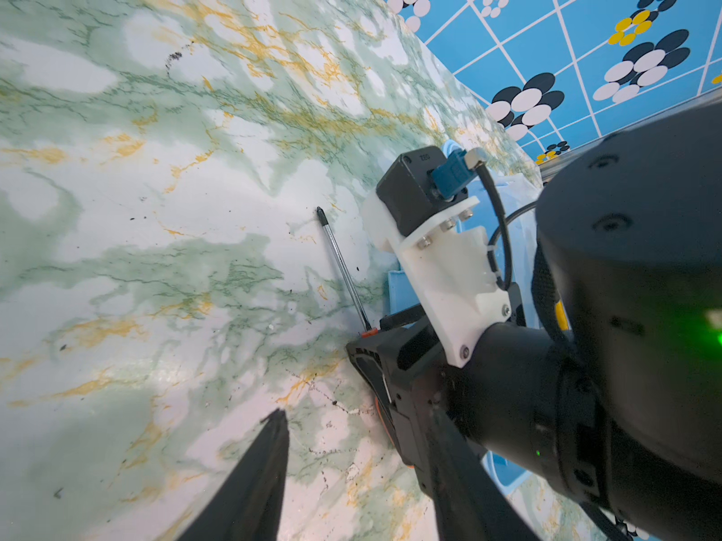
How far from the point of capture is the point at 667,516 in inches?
3.48

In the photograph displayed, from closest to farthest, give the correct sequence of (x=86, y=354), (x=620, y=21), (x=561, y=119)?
1. (x=86, y=354)
2. (x=620, y=21)
3. (x=561, y=119)

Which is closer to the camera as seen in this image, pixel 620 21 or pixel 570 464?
pixel 570 464

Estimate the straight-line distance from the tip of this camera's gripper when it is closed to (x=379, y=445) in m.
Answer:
0.166

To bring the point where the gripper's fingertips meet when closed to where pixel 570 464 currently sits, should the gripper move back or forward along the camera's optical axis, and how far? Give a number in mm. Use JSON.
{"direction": "forward", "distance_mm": 18}

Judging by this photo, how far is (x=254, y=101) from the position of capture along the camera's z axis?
221 mm

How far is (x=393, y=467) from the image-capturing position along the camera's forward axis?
0.247 meters

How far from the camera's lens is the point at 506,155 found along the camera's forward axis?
59.5 cm

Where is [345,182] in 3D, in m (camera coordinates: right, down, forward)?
(-0.013, -0.075, 0.272)

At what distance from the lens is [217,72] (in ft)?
0.671

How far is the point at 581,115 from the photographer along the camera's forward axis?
638 mm

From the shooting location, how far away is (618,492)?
9.8 cm

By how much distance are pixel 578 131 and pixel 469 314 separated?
29.67 inches

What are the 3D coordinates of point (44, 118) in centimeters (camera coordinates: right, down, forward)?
(-15.2, -6.8, 14.0)

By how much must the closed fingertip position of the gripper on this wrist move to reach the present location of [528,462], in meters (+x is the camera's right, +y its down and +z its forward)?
(0.070, 0.028, 0.032)

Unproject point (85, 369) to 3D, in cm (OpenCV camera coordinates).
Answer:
(-12.3, 4.1, 13.7)

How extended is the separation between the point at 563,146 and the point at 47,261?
913 millimetres

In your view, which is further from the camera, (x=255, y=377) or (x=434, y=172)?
(x=255, y=377)

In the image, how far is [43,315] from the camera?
130 millimetres

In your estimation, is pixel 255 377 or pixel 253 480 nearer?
pixel 253 480

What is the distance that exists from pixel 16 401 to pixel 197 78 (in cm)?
18.6

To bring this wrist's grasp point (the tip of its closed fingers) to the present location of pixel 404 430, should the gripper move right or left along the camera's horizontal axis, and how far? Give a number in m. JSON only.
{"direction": "right", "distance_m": 0.024}

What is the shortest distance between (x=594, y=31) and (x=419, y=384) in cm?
62.8

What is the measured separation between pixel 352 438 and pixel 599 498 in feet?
0.496

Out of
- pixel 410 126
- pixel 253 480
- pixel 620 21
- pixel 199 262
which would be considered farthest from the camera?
pixel 620 21

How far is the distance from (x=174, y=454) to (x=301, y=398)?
0.074 metres

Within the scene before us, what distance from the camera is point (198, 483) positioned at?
15.9cm
